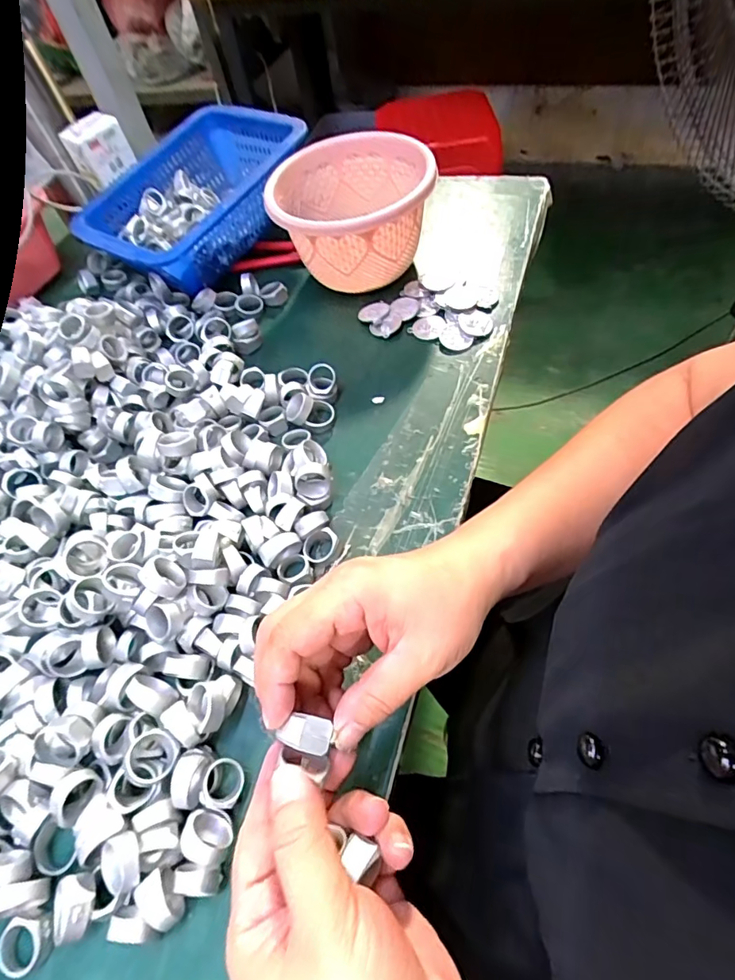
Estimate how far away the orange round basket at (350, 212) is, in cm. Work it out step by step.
Opposite edges: (264, 189), (433, 189)
Physical size: about 15.8 cm
Apparent size = 433 - 264 = 169 px
Focal length: about 500 px
Distance from the camera = focal length * physical size / apparent size = 500 * 15.8 / 169 = 46.7 cm
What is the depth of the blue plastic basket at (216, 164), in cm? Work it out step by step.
Opposite edges: (127, 264), (296, 117)
Physical size: about 23.1 cm
Apparent size = sqrt((296 - 127)^2 + (264 - 117)^2) = 224 px
Distance from the camera = focal length * physical size / apparent size = 500 * 23.1 / 224 = 51.6 cm
